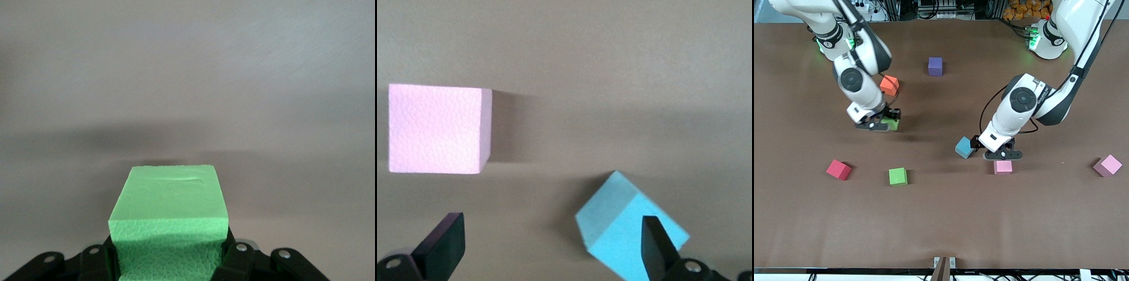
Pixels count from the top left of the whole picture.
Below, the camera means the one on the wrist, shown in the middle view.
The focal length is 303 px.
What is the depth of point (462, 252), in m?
0.150
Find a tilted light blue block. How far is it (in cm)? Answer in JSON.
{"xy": [620, 226], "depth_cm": 22.7}
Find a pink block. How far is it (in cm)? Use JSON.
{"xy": [438, 129], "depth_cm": 20.1}
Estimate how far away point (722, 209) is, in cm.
30.2
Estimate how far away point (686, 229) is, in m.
0.299
